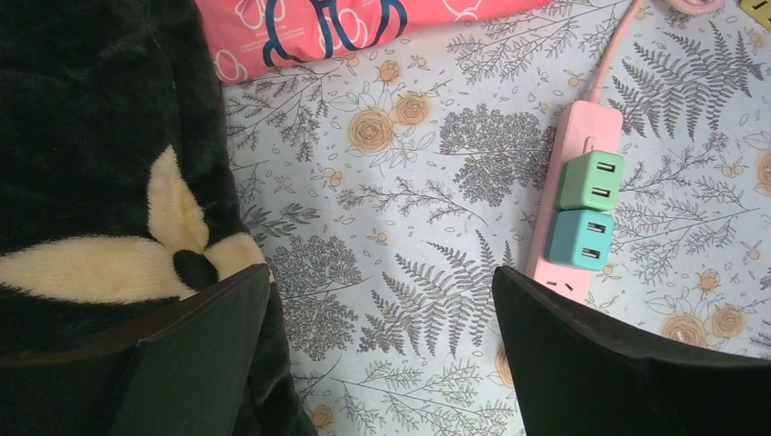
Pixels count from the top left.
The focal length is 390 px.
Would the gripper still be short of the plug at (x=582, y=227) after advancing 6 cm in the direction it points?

yes

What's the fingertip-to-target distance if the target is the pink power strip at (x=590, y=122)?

Around 25.7 cm to the pink power strip at (x=590, y=122).

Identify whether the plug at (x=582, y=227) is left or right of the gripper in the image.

Right, I think.

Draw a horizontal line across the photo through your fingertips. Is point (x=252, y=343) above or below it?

Point (x=252, y=343) appears below the fingertips in the photo.

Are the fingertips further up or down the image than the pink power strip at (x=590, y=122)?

In the image, the fingertips appear further down.

